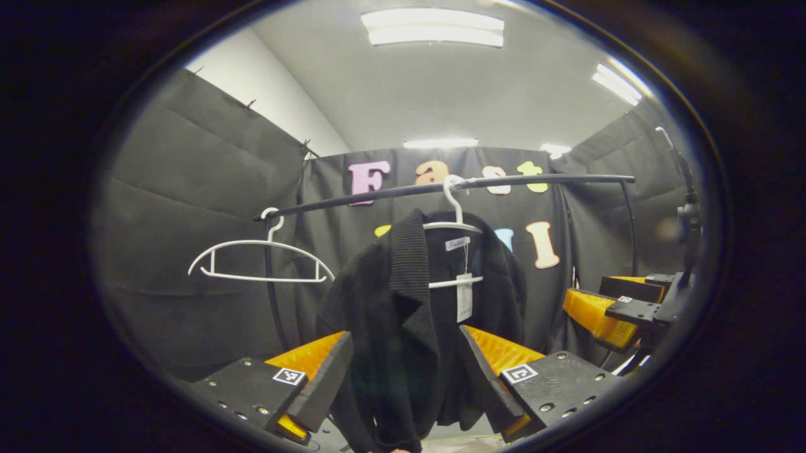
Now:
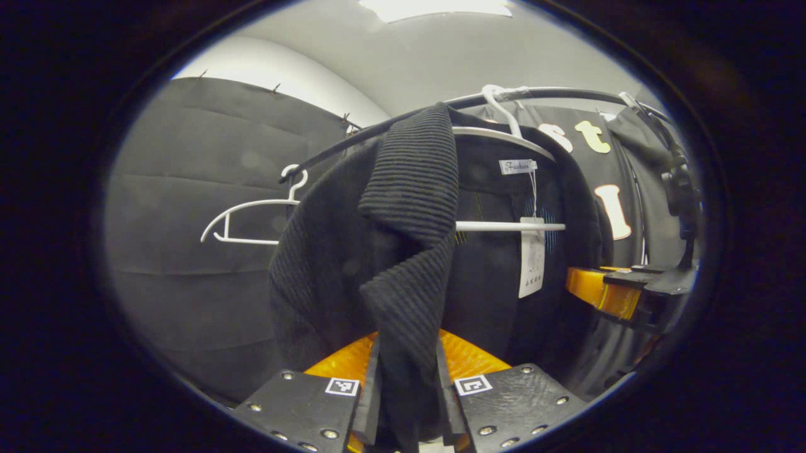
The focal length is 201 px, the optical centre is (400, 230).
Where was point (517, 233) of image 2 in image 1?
[455, 285]
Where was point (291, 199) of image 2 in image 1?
[270, 240]
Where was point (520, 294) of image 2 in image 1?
[458, 320]
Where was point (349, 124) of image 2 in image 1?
[307, 151]
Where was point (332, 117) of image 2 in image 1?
[294, 142]
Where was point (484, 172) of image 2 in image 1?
[435, 250]
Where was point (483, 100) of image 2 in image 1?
[441, 188]
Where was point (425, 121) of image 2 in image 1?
[412, 236]
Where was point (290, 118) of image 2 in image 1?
[256, 140]
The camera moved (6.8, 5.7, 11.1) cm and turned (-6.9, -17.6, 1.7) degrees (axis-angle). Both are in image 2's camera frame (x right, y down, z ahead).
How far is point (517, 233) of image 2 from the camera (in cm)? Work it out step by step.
Match in image 1: (455, 285)
Lens distortion: too large to triangulate
Estimated depth ~ 16.7 cm
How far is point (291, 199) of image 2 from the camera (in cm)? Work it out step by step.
Match in image 1: (270, 240)
Lens distortion: too large to triangulate
Estimated depth ~ 41.6 cm
